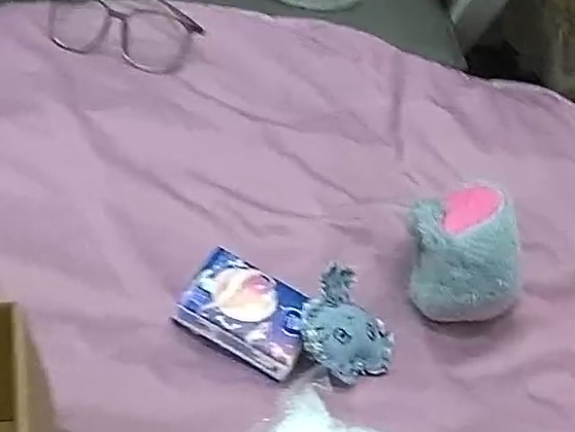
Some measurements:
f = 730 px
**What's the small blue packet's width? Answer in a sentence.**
I'd estimate 7.1 centimetres.

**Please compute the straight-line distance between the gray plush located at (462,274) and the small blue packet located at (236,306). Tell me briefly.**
Roughly 12.8 centimetres in a straight line.

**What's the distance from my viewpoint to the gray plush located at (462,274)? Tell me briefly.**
Approximately 39.6 centimetres.

